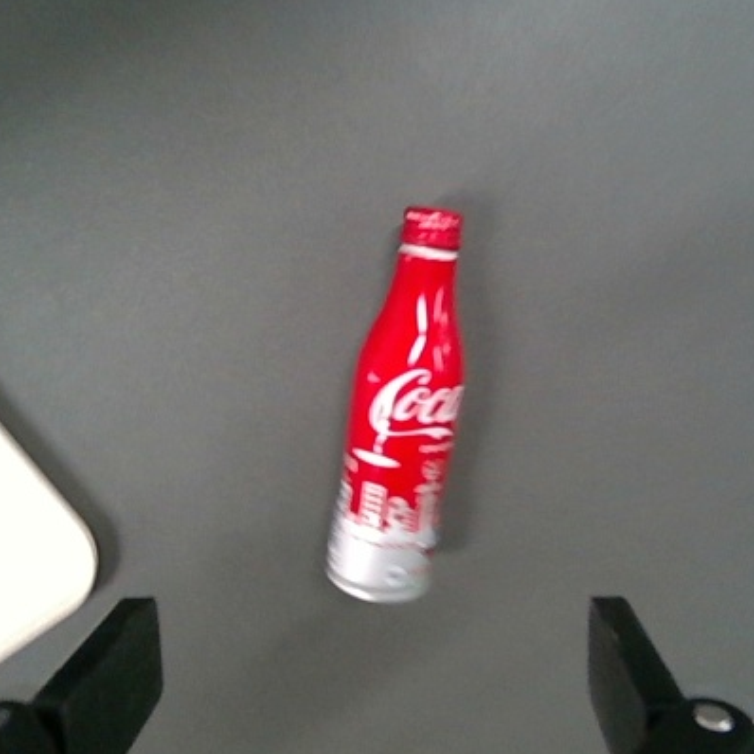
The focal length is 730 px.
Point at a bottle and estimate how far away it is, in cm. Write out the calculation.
Location: (410, 364)
Edges: (371, 599), (439, 209)
Span in pixels = √((439 − 371)² + (599 − 209)²) = 396 px
Physical span ≈ 18.5 cm
Depth = focal length × physical span / span in pixels = 730 × 18.5 / 396 = 34.1 cm
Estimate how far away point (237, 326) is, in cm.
37.1
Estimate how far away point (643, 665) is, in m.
0.111
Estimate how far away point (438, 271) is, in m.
0.323
